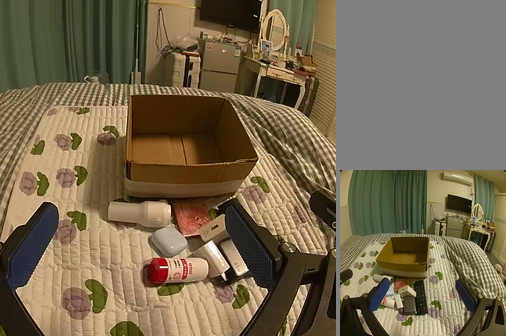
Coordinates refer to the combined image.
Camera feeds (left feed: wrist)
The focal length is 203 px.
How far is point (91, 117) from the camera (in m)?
0.52
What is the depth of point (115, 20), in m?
1.89
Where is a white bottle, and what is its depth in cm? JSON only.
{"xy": [139, 211], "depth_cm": 30.2}
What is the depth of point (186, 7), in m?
1.76
